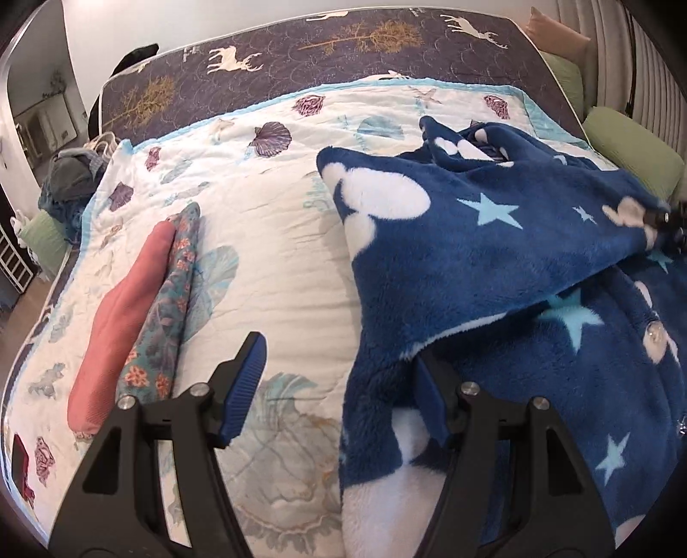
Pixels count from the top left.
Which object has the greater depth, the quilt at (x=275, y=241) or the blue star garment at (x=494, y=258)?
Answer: quilt
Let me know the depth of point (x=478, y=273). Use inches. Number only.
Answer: 4.7
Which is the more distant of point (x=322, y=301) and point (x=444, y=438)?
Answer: point (x=322, y=301)
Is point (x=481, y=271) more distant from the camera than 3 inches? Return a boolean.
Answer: True
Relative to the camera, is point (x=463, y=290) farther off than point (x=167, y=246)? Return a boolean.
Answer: False
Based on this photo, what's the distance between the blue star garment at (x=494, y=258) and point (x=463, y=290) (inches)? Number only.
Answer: 1.3
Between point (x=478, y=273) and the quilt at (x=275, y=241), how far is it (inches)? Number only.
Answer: 7.0
